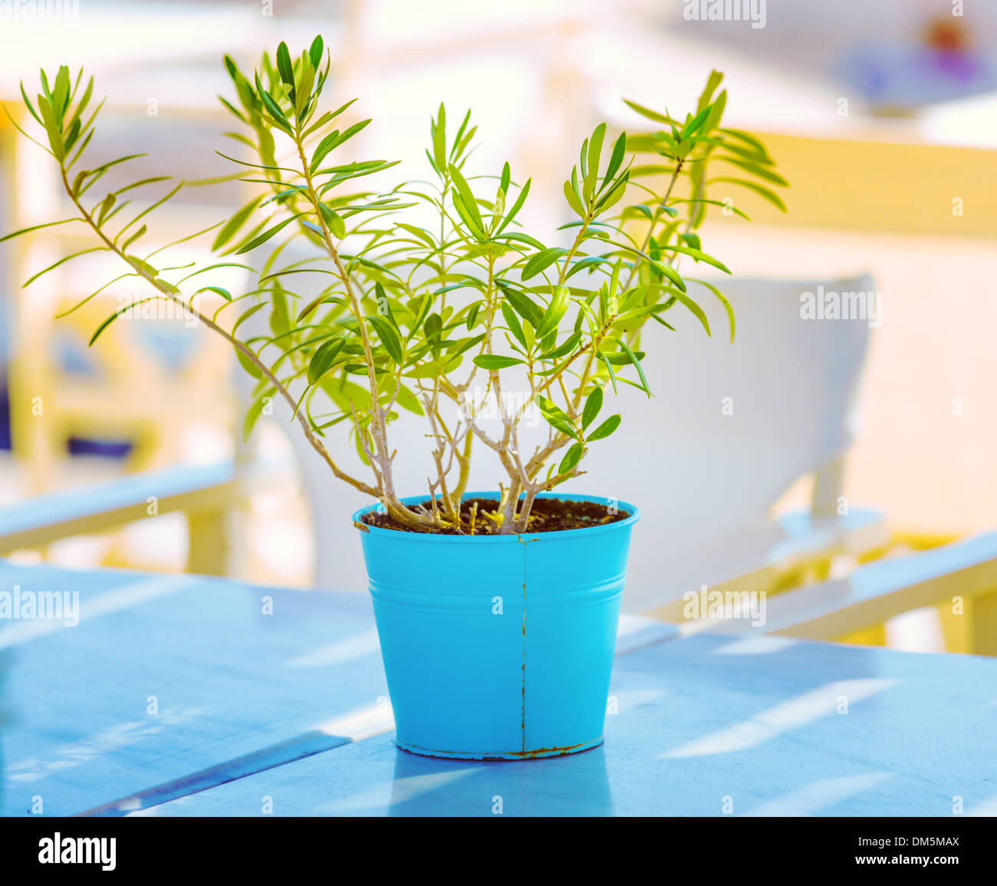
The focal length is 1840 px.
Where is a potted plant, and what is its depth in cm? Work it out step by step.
Location: (447, 366)
Edge pixels: (279, 49), (602, 726)
Span in pixels = √((602 - 279)² + (726 - 49)²) = 750 px
Real span ≈ 39.6 cm
Depth = focal length · real span / span in pixels = 1840 · 39.6 / 750 = 97.2 cm
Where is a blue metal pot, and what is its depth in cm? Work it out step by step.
Location: (498, 634)
Edge pixels: (383, 657), (618, 610)
Span in pixels = √((618 - 383)² + (657 - 610)²) = 240 px
Real span ≈ 12.5 cm
Depth = focal length · real span / span in pixels = 1840 · 12.5 / 240 = 95.8 cm
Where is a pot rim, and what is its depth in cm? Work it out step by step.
Location: (505, 538)
Edge pixels: (355, 526), (638, 516)
Span in pixels = √((638 - 355)² + (526 - 516)²) = 283 px
Real span ≈ 14.5 cm
Depth = focal length · real span / span in pixels = 1840 · 14.5 / 283 = 94.3 cm
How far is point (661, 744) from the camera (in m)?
0.989
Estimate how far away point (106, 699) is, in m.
1.087
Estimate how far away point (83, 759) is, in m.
0.980
